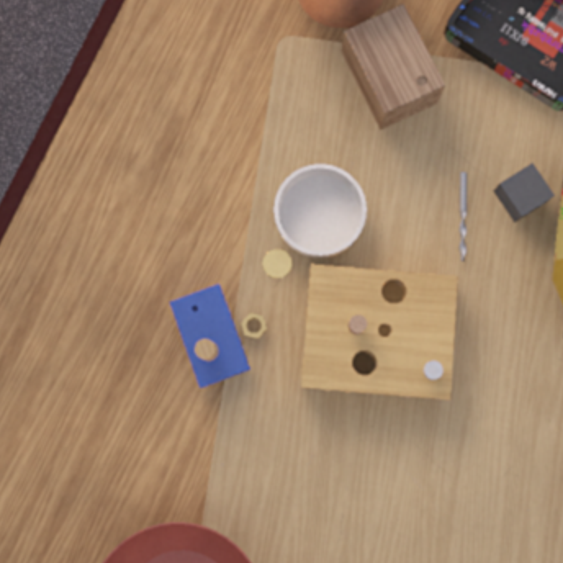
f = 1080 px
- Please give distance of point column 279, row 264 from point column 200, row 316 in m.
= 0.07
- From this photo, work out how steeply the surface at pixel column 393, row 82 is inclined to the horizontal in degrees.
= 0
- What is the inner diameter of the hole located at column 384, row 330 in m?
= 0.01
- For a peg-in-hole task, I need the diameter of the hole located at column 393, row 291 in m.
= 0.02
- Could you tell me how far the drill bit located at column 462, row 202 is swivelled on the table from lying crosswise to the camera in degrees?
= 88
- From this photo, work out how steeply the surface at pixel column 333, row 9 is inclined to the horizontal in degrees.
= 89
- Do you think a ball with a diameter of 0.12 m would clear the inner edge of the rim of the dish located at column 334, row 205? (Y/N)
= N
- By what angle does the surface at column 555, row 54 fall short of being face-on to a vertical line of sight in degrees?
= 0
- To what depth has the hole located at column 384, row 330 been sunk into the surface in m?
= 0.01
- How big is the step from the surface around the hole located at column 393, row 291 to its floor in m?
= 0.02
